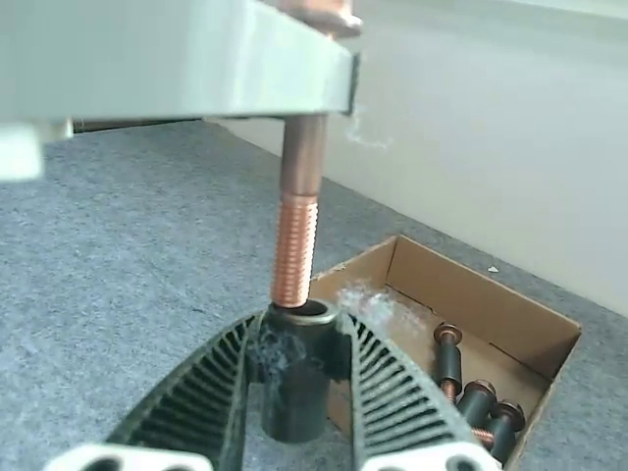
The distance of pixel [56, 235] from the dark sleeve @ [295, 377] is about 36.7 cm.
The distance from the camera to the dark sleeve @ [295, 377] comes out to 10.8 cm.
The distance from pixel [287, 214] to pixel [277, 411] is 5.0 cm.
